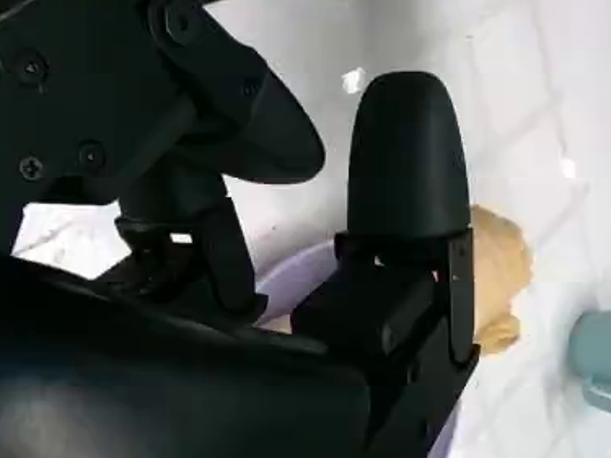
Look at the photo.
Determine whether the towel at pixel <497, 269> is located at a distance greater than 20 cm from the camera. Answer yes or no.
yes
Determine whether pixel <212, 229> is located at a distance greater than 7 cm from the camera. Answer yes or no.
yes
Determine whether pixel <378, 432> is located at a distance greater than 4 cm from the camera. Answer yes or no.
yes
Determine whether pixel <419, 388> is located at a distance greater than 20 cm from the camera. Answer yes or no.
no
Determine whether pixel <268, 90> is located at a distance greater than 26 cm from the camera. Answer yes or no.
no
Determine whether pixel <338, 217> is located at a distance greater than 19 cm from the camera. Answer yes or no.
yes
